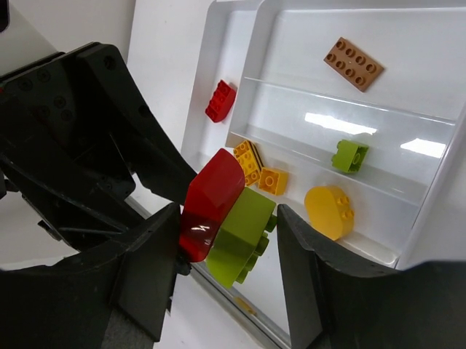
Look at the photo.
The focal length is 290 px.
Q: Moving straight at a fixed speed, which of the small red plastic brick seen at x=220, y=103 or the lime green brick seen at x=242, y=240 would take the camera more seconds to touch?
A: the small red plastic brick
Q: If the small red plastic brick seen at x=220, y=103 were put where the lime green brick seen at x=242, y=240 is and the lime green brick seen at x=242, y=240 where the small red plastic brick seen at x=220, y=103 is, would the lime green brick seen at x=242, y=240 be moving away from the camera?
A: yes
